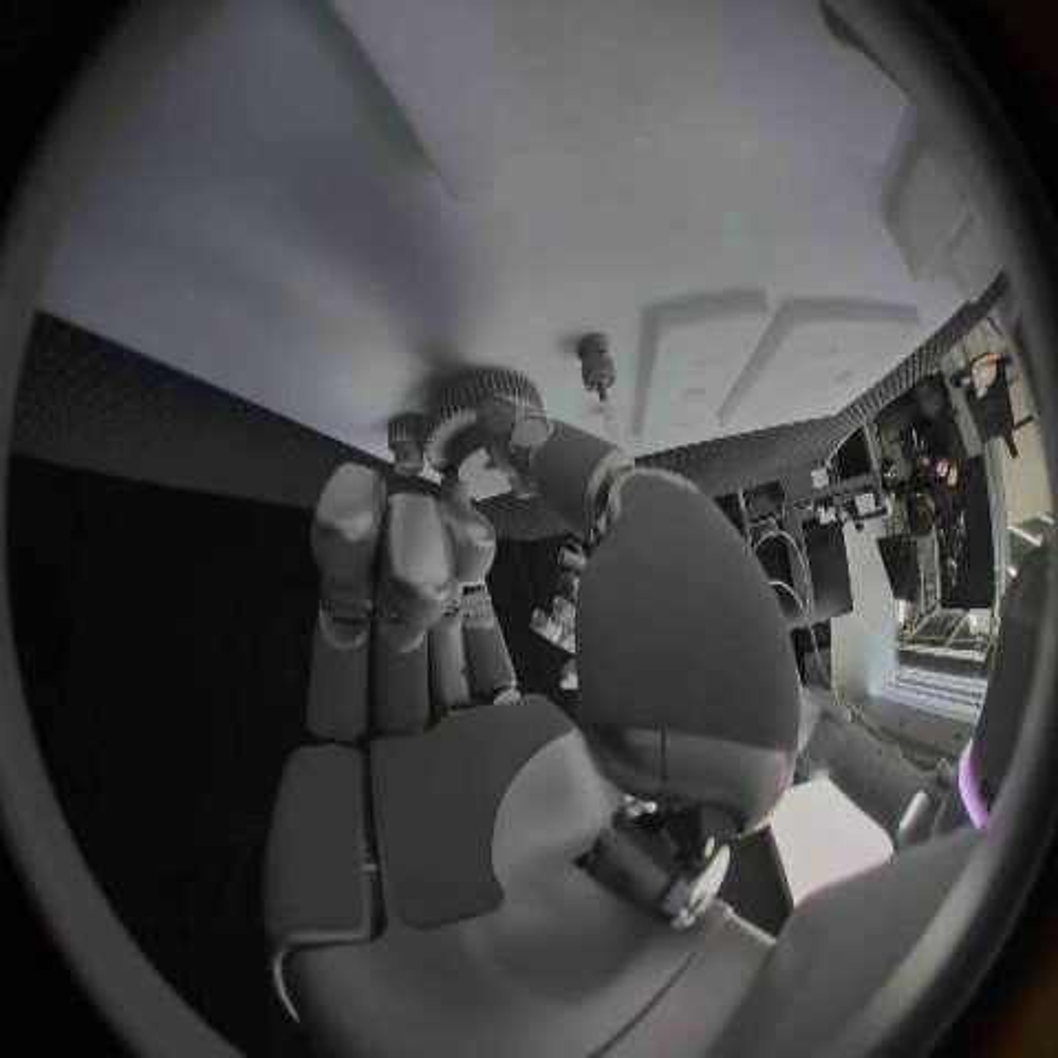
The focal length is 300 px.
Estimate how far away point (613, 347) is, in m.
0.114
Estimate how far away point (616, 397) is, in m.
0.154
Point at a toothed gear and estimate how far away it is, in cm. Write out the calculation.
Position in the image: (450, 435)
Edge pixels: (423, 443), (524, 377)
Apparent span = sqrt((524 - 423)^2 + (443 - 377)^2) = 121 px
True span ≈ 5.1 cm
Distance from the camera = focal length * true span / apparent span = 300 * 5.1 / 121 = 12.6 cm
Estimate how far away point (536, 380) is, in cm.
13.1
